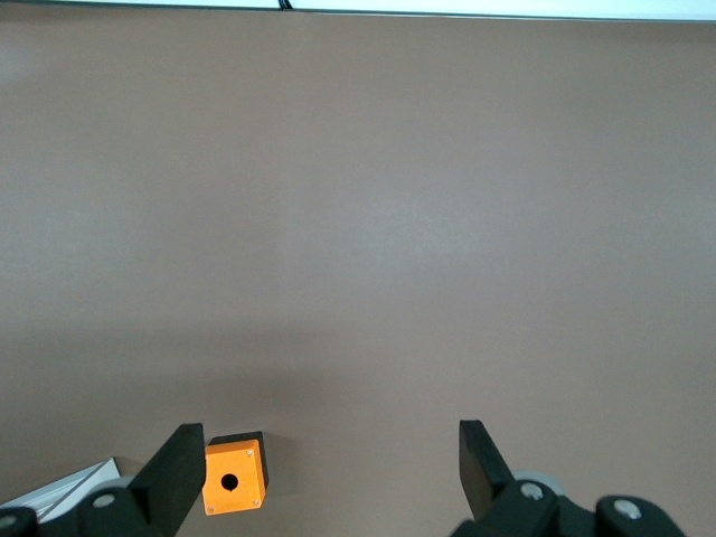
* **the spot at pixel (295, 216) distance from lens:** 61.4 centimetres
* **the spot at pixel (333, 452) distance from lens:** 62.0 centimetres
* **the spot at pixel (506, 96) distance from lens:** 62.2 centimetres
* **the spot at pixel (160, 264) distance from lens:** 60.8 centimetres
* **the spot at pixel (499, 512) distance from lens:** 9.6 centimetres
